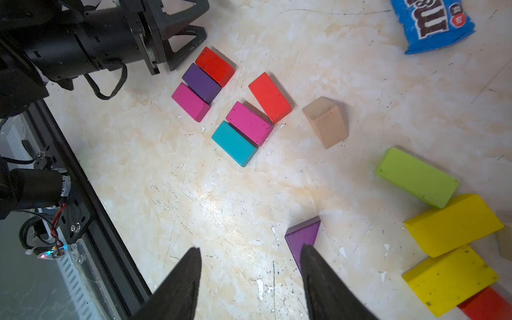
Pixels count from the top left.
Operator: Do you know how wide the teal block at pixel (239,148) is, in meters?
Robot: Maybe 0.029 meters.
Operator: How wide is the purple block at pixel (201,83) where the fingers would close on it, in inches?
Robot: I'd estimate 1.2 inches.
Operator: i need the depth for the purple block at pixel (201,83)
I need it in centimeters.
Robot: About 26.8 centimeters from the camera.
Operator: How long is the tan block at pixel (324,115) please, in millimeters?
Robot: 56 millimeters end to end.
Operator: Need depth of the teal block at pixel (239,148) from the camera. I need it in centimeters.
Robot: Depth: 23.7 centimeters.
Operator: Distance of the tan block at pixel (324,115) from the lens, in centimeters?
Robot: Its depth is about 19.7 centimeters.
